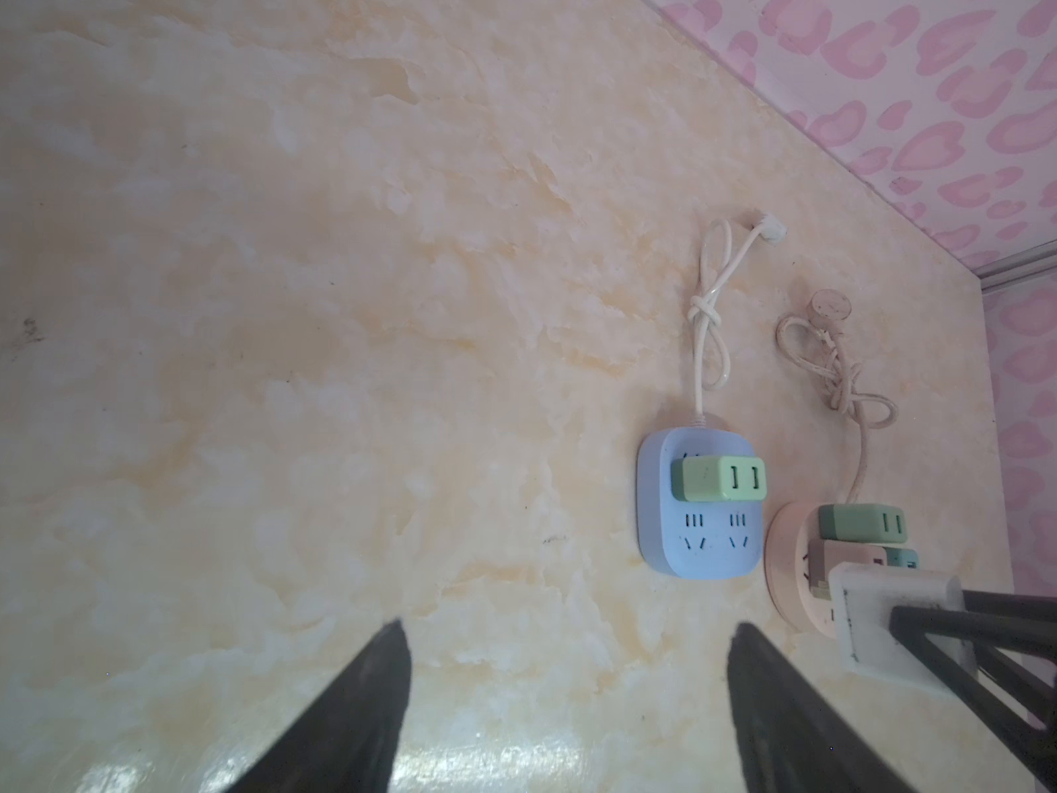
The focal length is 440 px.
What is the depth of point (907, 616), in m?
0.231
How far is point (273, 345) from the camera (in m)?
0.234
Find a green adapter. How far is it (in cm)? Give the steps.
Location: (711, 477)
Edge pixels: (671, 478), (765, 478)
Span in pixels = 765 - 671 = 94 px
Physical span ≈ 5.8 cm
Depth = focal length × physical span / span in pixels = 440 × 5.8 / 94 = 27.1 cm
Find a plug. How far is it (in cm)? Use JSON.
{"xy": [848, 521], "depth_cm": 34.7}
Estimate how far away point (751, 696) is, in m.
0.083
